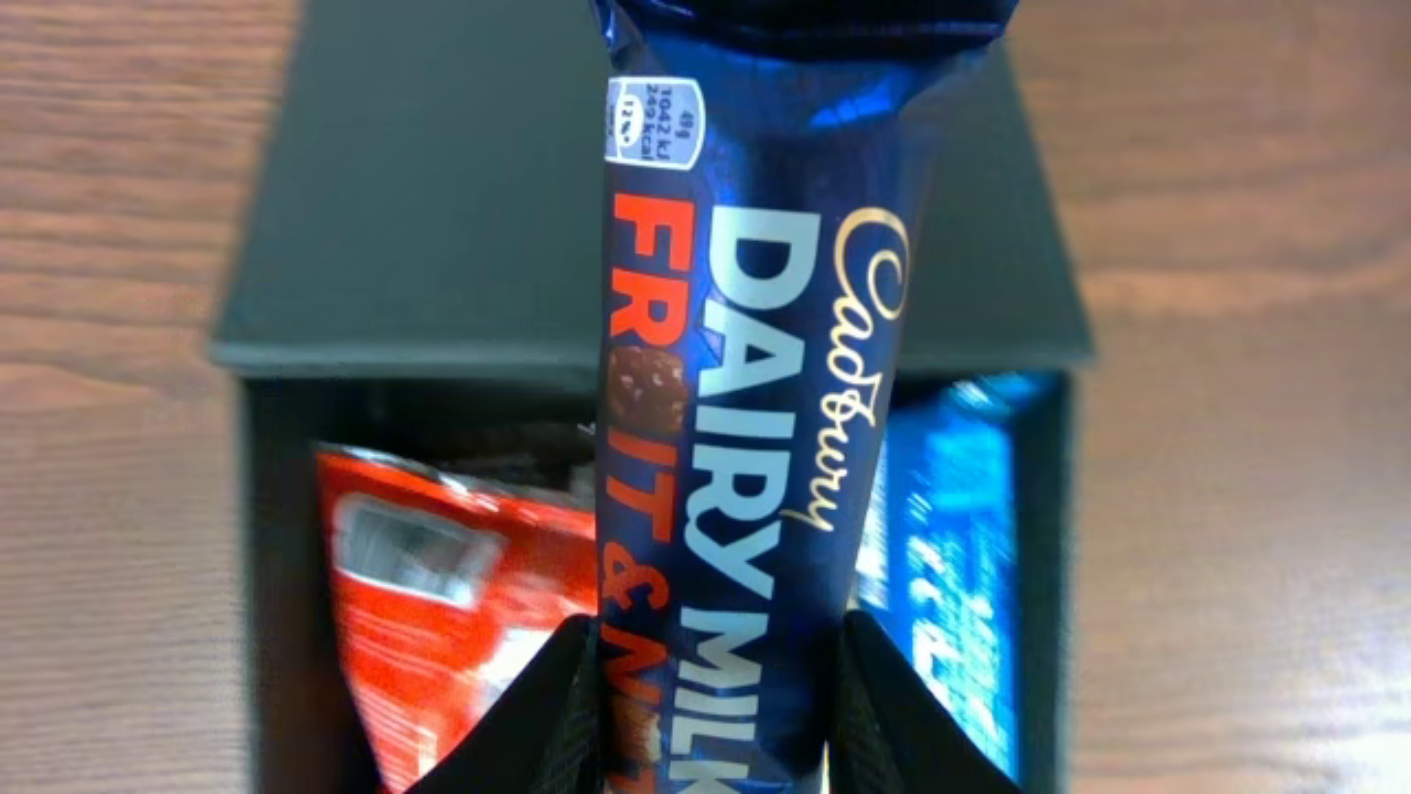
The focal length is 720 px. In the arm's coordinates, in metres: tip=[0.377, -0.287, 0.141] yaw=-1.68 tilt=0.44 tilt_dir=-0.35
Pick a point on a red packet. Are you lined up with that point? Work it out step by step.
Red packet: at (457, 554)
Where the gripper would land: (702, 652)
Offset right in the image ~ -0.051 m
Offset up in the image ~ -0.008 m (as if seen from straight overhead; perspective puts the point's pixel above the landing spot)
Image right, in the arm's axes = (cos(yaw), sin(yaw)) = (cos(-1.68), sin(-1.68)) = (-0.109, -0.994)
Image up, in the arm's axes = (-sin(yaw), cos(yaw)) = (0.994, -0.109)
Move = offset right * image right + offset up * image up = -0.051 * (-0.109, -0.994) + (-0.008) * (0.994, -0.109) = (-0.002, 0.052) m
Goal = tip + move = (0.377, -0.287) + (-0.002, 0.052) = (0.375, -0.235) m
Distance to move = sqrt((-0.002)**2 + 0.052**2) = 0.052 m
Lined up (within 0.02 m)? 0.052 >= 0.02, so no
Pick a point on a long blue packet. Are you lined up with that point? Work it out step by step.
Long blue packet: at (772, 131)
Where the gripper would land: (702, 652)
Offset right in the image ~ 0.002 m
Offset up in the image ~ 0.058 m
Image right, in the arm's axes = (cos(yaw), sin(yaw)) = (cos(-1.68), sin(-1.68)) = (-0.109, -0.994)
Image up, in the arm's axes = (-sin(yaw), cos(yaw)) = (0.994, -0.109)
Move = offset right * image right + offset up * image up = 0.002 * (-0.109, -0.994) + 0.058 * (0.994, -0.109) = (0.057, -0.008) m
Goal = tip + move = (0.377, -0.287) + (0.057, -0.008) = (0.434, -0.295) m
Distance to move = sqrt(0.057**2 + (-0.008)**2) = 0.058 m
Lined up (within 0.02 m)? 0.058 >= 0.02, so no
